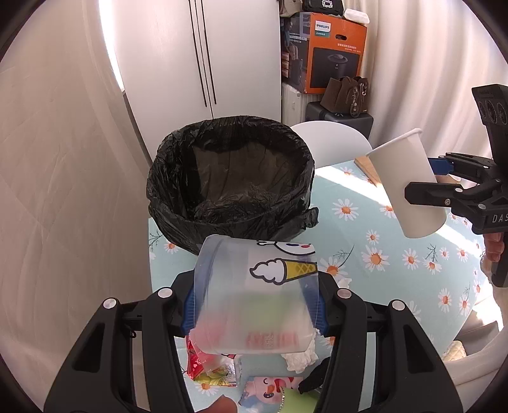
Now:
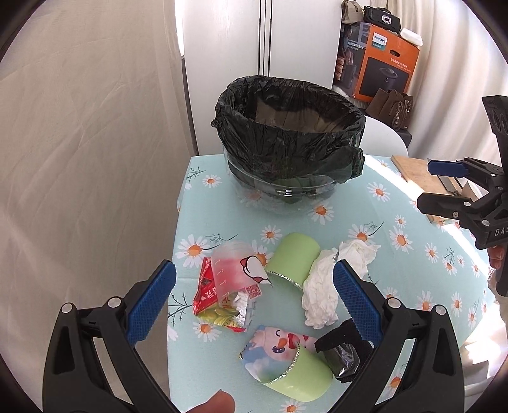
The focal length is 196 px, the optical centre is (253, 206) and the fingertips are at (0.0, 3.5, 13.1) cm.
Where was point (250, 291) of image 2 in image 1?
[231, 356]
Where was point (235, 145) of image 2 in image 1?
[175, 235]
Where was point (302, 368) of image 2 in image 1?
[291, 408]
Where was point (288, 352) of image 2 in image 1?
[277, 396]
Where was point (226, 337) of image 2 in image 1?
[223, 390]
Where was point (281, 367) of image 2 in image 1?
[273, 408]
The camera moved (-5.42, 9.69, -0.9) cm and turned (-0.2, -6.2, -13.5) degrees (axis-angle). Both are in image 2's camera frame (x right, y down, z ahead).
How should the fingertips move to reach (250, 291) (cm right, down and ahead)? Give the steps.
In image 1: (231, 356)
Lens distortion: too large to triangulate
Depth by eye ≈ 25.7 cm
Right of the camera ≈ -0.5 cm
Down from the camera ≈ 11.9 cm
Offset = (right, down, depth) - fingertips = (-0.5, 11.9, 25.7) - (0.0, 3.5, 13.1) = (-0.5, 8.4, 12.6) cm
Between the fingers? no
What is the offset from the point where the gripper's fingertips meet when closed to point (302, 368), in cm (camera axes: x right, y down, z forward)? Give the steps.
In image 1: (291, 408)
Lens distortion: too large to triangulate
Depth by eye ≈ 15.8 cm
Right of the camera ≈ 5.5 cm
Down from the camera ≈ 18.0 cm
Offset = (right, down, depth) - fingertips = (5.5, 18.0, 15.8) - (0.0, 3.5, 13.1) = (5.5, 14.5, 2.7) cm
Between the fingers? no
